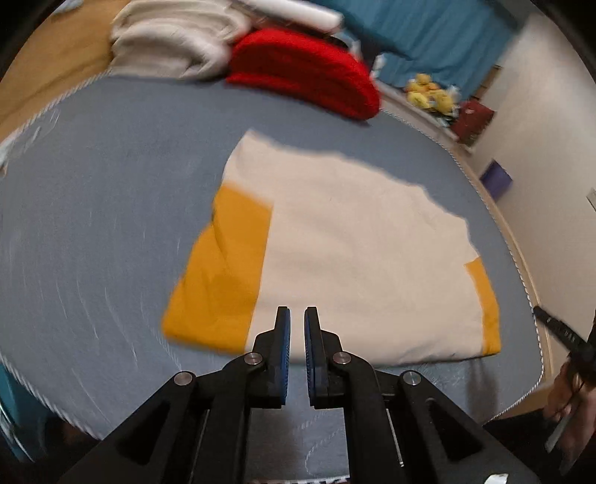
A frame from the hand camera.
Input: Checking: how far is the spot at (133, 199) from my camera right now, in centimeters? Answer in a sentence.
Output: The camera sees the spot at (133, 199) at a depth of 29 cm.
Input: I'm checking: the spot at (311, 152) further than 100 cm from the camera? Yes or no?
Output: No.
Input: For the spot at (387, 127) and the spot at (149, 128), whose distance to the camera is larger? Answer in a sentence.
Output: Comparing the spot at (149, 128) and the spot at (387, 127), the more distant object is the spot at (387, 127).
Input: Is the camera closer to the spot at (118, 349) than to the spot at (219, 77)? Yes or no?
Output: Yes.
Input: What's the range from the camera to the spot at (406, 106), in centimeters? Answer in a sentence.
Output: From the viewpoint of this photo, the spot at (406, 106) is 107 cm away.
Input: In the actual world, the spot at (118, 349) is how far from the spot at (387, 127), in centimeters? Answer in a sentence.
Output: Between the spot at (118, 349) and the spot at (387, 127), the distance is 124 cm.
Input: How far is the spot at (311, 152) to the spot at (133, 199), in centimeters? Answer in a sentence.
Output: The straight-line distance between the spot at (311, 152) and the spot at (133, 199) is 41 cm.
